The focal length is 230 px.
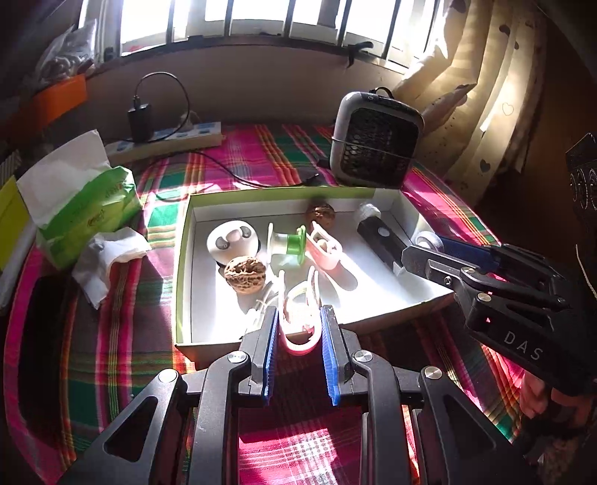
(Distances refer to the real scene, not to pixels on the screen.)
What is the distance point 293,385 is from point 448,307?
0.169 meters

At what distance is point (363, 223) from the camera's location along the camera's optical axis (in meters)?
0.222

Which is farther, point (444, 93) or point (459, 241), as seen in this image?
point (444, 93)

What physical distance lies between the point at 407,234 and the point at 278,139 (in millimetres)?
295

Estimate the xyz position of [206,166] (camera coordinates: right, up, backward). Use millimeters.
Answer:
(-133, 127, -299)

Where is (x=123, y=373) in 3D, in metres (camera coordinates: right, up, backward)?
(-0.128, -0.088, -0.116)

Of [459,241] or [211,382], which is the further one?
[459,241]

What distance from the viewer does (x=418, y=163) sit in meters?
0.445

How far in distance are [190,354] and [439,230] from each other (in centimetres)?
32.2

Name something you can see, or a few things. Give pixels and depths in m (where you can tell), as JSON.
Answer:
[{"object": "white box", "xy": [405, 203], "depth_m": 0.247}, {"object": "pink clip", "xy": [299, 345]}]

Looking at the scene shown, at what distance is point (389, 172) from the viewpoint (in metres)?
0.280

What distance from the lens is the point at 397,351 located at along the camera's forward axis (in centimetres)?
16.0

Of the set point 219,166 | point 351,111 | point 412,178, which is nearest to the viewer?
point 351,111

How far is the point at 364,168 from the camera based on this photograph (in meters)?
0.281

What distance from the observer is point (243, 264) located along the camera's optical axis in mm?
161

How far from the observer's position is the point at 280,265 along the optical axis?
0.200 metres

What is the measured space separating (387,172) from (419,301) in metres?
0.179

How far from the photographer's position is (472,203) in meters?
0.724
